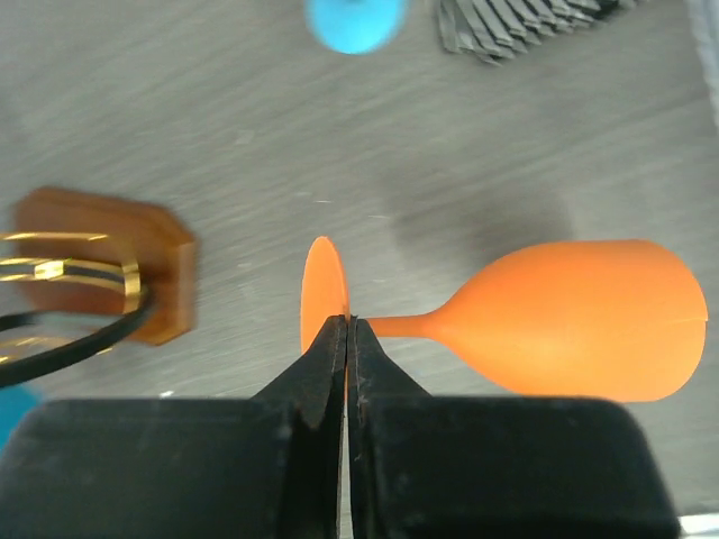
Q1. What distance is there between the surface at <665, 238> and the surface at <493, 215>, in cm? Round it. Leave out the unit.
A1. 12

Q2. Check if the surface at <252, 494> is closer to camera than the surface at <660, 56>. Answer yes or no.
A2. yes

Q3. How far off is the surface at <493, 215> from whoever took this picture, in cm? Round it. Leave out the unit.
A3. 34

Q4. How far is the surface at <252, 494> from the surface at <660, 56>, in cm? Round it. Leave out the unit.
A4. 37

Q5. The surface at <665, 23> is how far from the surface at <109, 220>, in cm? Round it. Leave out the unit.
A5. 46

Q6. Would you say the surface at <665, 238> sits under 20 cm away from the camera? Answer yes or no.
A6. no

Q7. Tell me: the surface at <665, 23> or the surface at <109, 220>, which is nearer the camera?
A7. surface at <665, 23>

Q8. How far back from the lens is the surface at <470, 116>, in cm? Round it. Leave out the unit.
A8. 33

